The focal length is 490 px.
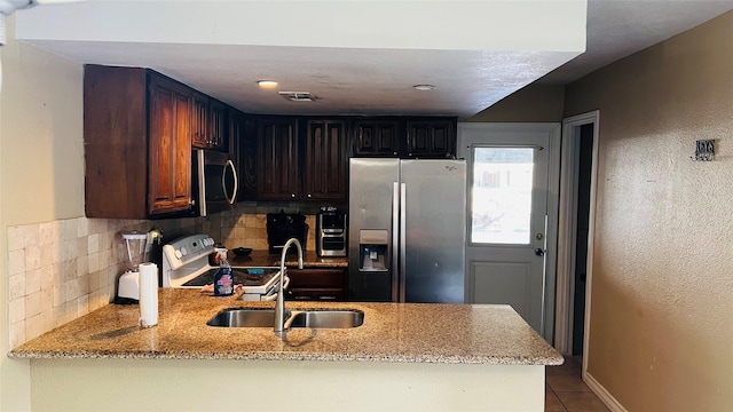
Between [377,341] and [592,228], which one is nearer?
[377,341]

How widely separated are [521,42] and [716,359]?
1821 mm

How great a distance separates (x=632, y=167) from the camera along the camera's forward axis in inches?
124

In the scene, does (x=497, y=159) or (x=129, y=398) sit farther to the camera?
(x=497, y=159)

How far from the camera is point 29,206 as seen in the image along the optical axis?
1.88 meters

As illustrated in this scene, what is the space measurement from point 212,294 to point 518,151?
2.98 meters

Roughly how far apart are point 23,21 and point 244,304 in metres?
1.50

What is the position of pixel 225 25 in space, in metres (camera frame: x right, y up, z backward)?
(-0.53, 0.67, -1.81)

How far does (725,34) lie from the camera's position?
234 centimetres

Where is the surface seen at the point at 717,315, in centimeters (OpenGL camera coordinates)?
(170, -53, -236)

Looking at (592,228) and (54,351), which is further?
(592,228)

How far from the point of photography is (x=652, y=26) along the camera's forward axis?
2566 mm

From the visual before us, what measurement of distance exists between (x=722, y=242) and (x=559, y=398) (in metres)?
1.76

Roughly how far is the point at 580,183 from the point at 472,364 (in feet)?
9.76

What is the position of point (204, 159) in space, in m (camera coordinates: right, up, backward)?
(-0.97, 0.28, -2.92)

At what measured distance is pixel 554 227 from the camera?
4371 millimetres

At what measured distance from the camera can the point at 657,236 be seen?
9.36 feet

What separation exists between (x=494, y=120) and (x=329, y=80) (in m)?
2.31

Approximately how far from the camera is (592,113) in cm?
375

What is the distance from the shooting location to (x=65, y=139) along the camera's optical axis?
2.10 metres

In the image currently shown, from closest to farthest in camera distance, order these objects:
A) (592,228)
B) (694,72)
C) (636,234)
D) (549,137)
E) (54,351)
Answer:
(54,351) → (694,72) → (636,234) → (592,228) → (549,137)

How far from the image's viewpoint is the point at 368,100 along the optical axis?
10.4ft

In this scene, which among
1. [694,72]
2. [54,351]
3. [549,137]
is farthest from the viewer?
[549,137]
